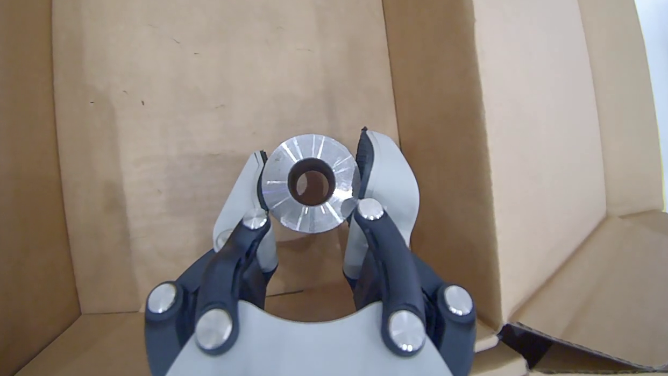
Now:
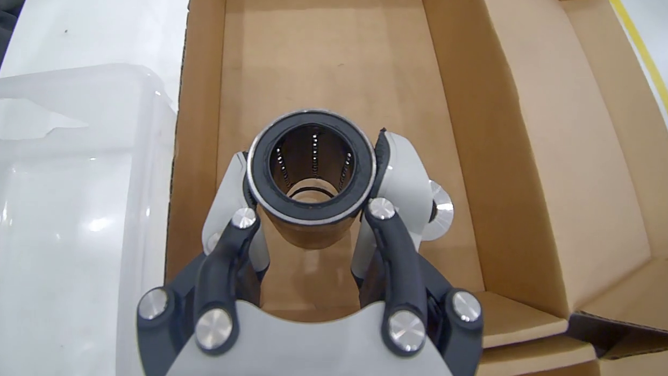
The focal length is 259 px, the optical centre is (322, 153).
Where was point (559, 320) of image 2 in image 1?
[490, 335]
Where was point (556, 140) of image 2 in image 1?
[522, 87]
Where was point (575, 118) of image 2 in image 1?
[550, 53]
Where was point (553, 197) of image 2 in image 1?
[504, 173]
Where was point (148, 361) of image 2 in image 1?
on the gripper
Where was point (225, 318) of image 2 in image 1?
on the gripper
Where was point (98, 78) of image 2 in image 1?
out of view
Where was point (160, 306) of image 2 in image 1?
on the gripper
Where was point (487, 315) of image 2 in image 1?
hidden
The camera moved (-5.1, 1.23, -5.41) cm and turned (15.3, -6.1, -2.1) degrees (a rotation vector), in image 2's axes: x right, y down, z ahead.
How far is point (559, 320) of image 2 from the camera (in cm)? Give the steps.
In image 1: (490, 335)
Lens distortion: too large to triangulate
Depth by eye ≈ 12.5 cm
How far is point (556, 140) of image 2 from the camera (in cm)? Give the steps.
In image 1: (522, 87)
Lens distortion: too large to triangulate
Depth by eye ≈ 16.6 cm
